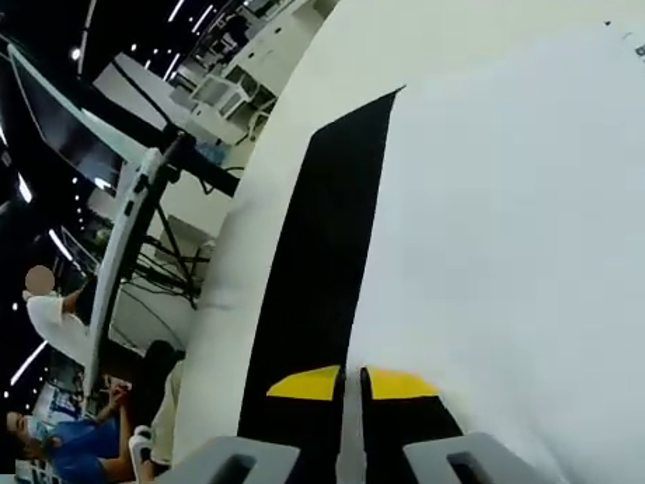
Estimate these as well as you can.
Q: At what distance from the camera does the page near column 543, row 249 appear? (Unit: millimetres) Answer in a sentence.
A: Measured from the camera, the page near column 543, row 249 is 94mm away.
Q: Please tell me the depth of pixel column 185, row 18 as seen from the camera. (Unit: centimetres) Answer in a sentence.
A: From the viewpoint of this photo, pixel column 185, row 18 is 379.3cm away.
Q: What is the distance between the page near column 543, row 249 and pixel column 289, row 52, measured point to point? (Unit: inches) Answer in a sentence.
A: The page near column 543, row 249 and pixel column 289, row 52 are 100.4in apart.
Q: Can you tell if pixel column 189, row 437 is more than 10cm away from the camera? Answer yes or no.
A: Yes
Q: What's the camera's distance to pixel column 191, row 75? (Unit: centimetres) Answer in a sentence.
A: Pixel column 191, row 75 sits 443.7cm from the camera.
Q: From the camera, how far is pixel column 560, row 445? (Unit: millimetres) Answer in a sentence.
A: Pixel column 560, row 445 appears at a camera distance of 56mm.
